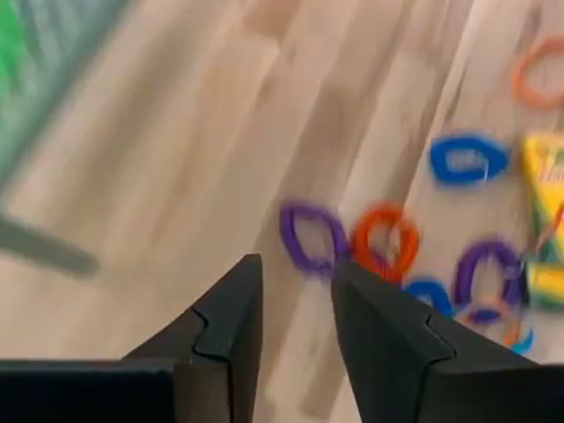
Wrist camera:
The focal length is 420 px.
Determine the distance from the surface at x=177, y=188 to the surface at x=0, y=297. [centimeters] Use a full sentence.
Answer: The actual distance between the surface at x=177, y=188 and the surface at x=0, y=297 is close to 14 cm.
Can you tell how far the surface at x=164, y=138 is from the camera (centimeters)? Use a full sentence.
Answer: Measured from the camera, the surface at x=164, y=138 is 31 cm away.
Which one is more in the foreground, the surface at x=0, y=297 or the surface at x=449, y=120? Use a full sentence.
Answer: The nearer to the camera, of the surface at x=0, y=297 and the surface at x=449, y=120, is the surface at x=0, y=297.
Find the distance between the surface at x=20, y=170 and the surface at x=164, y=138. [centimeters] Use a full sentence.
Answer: The estimated distance from the surface at x=164, y=138 to the surface at x=20, y=170 is 11 cm.
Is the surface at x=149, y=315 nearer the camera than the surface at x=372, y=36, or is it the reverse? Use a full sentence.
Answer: Measured from the camera, the closer of the surface at x=149, y=315 and the surface at x=372, y=36 is the surface at x=149, y=315.
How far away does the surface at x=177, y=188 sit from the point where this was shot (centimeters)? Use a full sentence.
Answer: The range from the camera to the surface at x=177, y=188 is 30 cm.
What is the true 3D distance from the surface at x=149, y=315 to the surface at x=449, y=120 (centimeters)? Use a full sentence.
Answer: The real-world distance between the surface at x=149, y=315 and the surface at x=449, y=120 is approximately 26 cm.
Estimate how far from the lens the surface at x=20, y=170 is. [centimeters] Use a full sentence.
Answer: Relative to the camera, the surface at x=20, y=170 sits at a depth of 30 cm.
